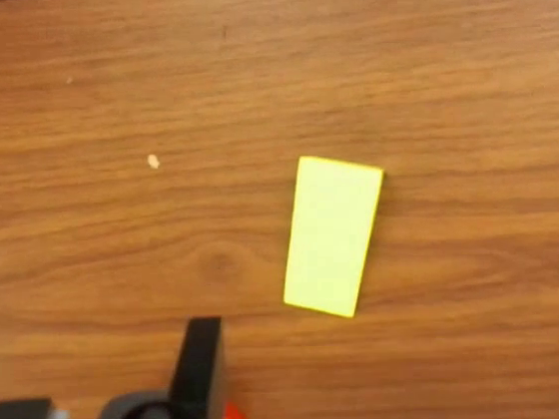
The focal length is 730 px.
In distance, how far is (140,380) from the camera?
0.334 metres

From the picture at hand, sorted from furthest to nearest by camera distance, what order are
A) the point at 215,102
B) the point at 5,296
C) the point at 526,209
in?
the point at 5,296 > the point at 215,102 > the point at 526,209

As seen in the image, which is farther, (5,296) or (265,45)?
(5,296)

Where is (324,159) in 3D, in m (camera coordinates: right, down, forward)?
(0.019, -0.021, 0.306)

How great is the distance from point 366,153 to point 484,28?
0.217 ft

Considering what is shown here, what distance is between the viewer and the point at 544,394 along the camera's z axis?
0.295 metres

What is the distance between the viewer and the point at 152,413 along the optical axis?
11.2cm

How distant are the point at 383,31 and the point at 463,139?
0.054 m

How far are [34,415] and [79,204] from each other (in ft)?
0.756

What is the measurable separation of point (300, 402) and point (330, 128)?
0.395ft

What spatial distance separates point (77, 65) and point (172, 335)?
0.125 meters

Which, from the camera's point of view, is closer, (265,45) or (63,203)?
(265,45)

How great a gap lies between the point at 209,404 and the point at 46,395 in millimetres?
248

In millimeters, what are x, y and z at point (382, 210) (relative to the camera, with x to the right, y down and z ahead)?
(43, 1, 303)

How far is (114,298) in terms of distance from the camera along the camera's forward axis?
33.2 cm

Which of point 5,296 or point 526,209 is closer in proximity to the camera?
point 526,209

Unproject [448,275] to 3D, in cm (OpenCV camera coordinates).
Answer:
(7.0, 2.7, 29.9)

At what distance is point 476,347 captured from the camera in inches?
11.80

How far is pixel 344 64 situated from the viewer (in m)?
0.301

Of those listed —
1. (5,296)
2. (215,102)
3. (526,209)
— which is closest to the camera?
(526,209)

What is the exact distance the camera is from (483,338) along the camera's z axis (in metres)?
0.299

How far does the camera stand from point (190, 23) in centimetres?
31.3

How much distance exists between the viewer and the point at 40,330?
0.342 meters
